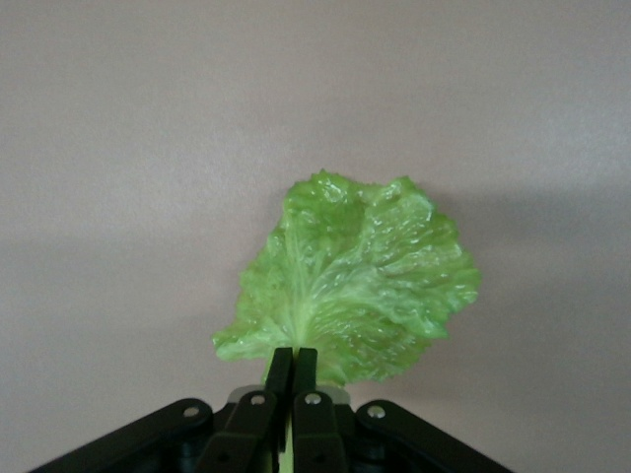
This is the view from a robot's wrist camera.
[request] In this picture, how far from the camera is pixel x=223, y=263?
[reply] About 24.0 centimeters
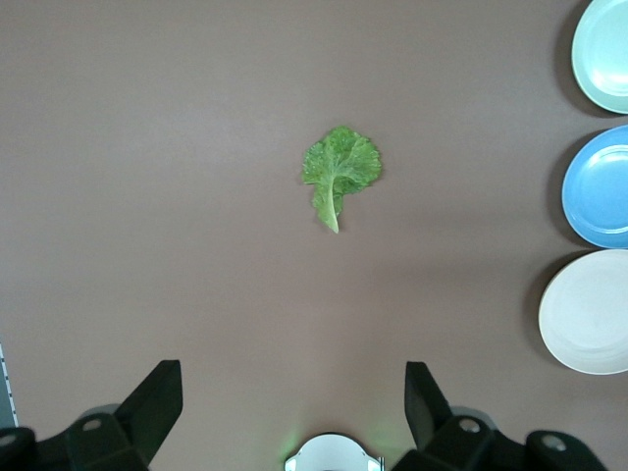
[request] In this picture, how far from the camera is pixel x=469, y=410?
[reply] About 71.8 centimeters
